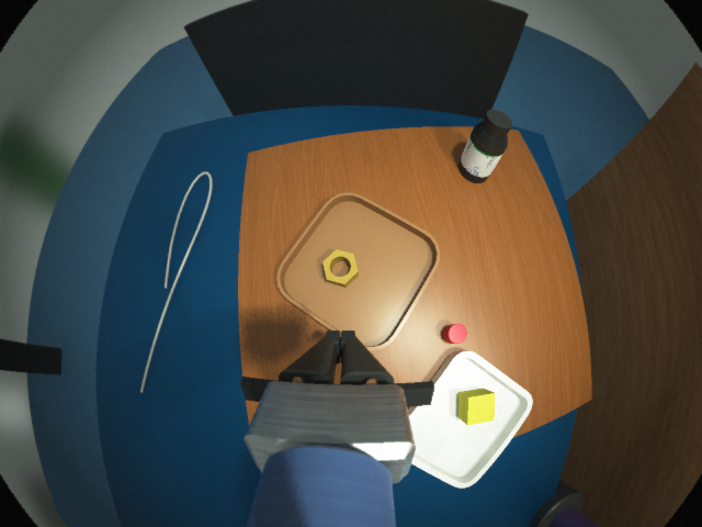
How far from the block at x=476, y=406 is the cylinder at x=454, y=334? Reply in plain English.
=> Around 75 millimeters.
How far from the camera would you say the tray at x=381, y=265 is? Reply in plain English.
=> Approximately 265 millimeters.
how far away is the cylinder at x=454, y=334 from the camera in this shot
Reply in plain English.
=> It's roughly 222 millimeters from the lens.
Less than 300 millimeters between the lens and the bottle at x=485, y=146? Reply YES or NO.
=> YES.
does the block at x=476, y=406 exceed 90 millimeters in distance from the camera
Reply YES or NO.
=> YES.
